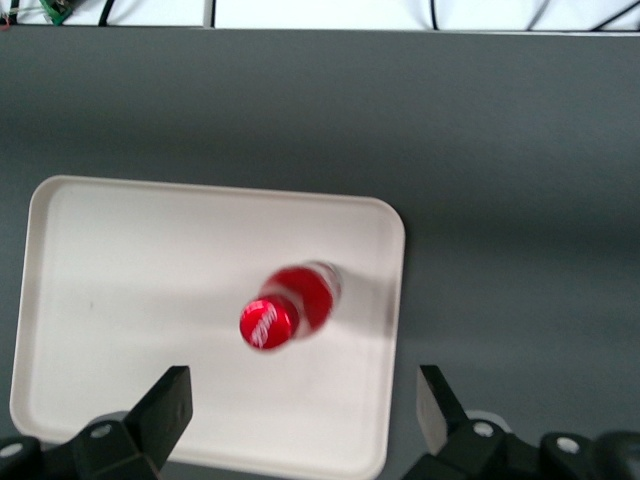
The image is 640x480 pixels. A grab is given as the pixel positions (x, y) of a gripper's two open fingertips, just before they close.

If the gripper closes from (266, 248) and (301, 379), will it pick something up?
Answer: Yes

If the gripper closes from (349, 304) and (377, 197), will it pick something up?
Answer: No

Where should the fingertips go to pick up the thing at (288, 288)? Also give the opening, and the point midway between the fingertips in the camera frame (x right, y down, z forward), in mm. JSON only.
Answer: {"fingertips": [[258, 280], [312, 347]], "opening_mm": 49, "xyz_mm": [-23, 42, 220]}

